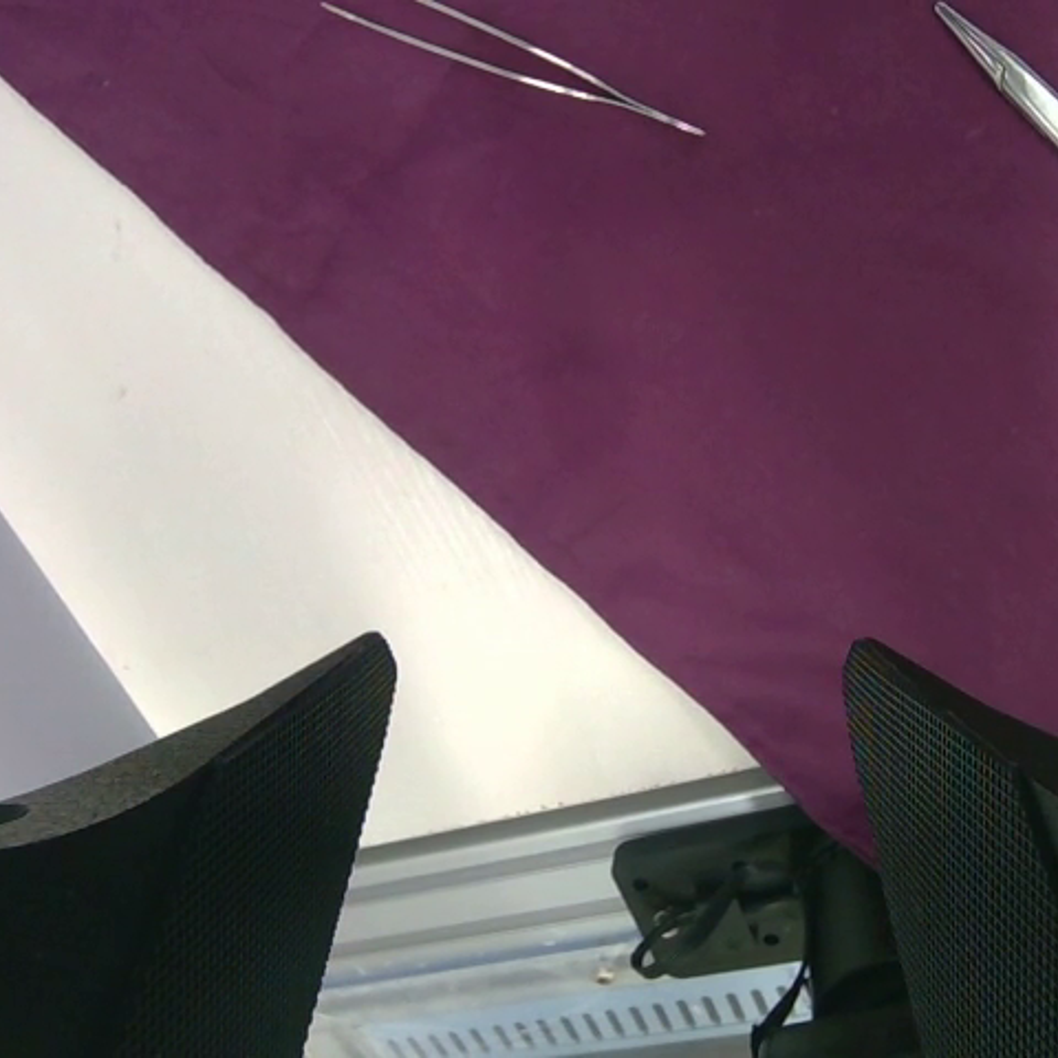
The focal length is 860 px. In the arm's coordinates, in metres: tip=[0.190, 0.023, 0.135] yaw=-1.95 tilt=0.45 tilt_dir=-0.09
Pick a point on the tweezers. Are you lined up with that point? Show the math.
Tweezers: pixel (611, 98)
Spot straight below the gripper: (677, 433)
Offset right in the picture: about -0.019 m
Offset up in the picture: about 0.091 m
Picture right, in the arm's axes = (cos(yaw), sin(yaw)) = (cos(-1.95), sin(-1.95)) = (-0.370, -0.929)
Picture up, in the arm's axes = (-sin(yaw), cos(yaw)) = (0.929, -0.370)
Move = offset right * picture right + offset up * picture up = -0.019 * (-0.370, -0.929) + 0.091 * (0.929, -0.370) = (0.092, -0.016) m
Target = tip + move = (0.190, 0.023) + (0.092, -0.016) = (0.282, 0.007) m
Distance to move = sqrt(0.092^2 + (-0.016)^2) = 0.093 m
Lined up (within 0.02 m)? 0.093 >= 0.02, so no
